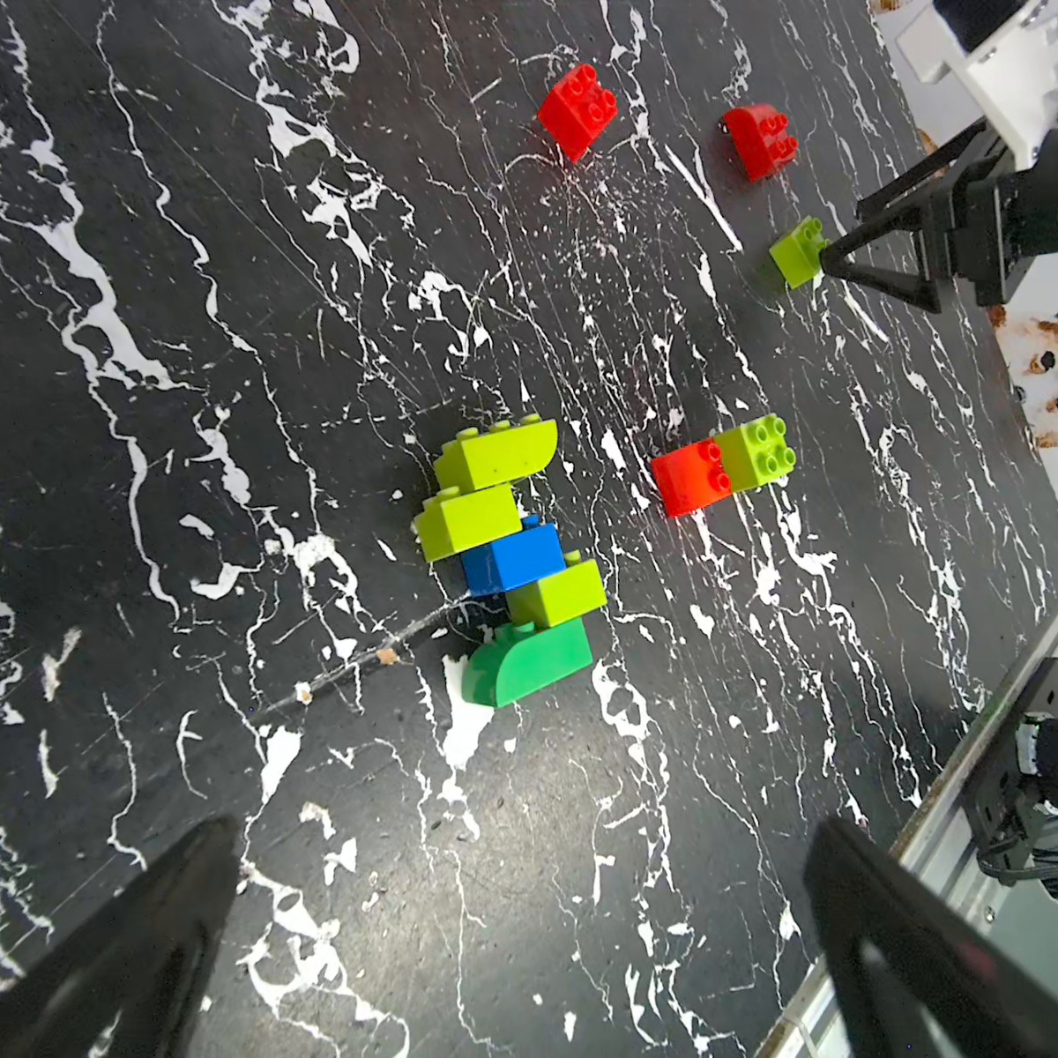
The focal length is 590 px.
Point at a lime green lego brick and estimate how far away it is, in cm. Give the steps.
Position in the image: (508, 453)
Opposite edges: (434, 468), (557, 439)
Span in pixels = sqrt((557 - 434)**2 + (468 - 439)**2) = 126 px
True span ~ 5.3 cm
Distance from the camera = focal length * true span / span in pixels = 590 * 5.3 / 126 = 24.8 cm
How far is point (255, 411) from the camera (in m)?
0.224
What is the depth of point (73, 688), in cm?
18.4
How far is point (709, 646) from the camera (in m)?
0.318
